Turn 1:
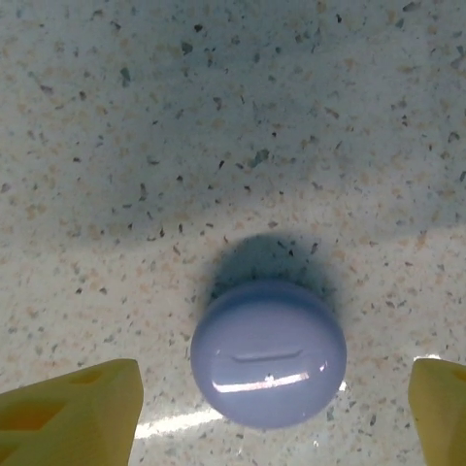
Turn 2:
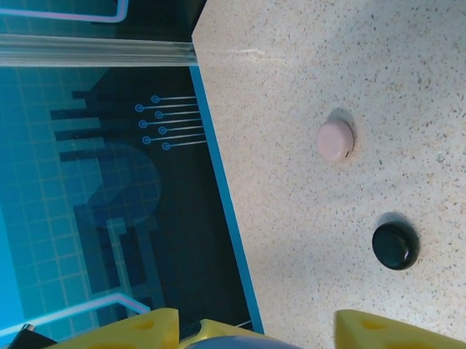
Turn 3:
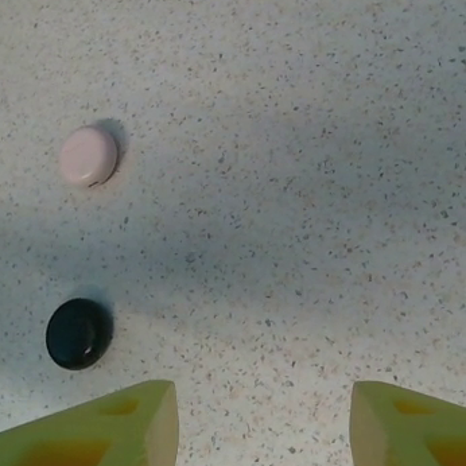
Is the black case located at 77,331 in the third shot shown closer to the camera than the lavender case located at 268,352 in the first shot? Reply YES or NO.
NO.
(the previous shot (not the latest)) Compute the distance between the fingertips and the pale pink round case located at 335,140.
30.5 centimeters.
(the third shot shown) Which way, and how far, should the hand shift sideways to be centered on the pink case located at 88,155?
Left: 12.9 centimeters.
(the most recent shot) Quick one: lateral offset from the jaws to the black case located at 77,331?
Left: 12.4 centimeters.
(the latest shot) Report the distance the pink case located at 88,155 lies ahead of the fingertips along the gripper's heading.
30.6 centimeters.
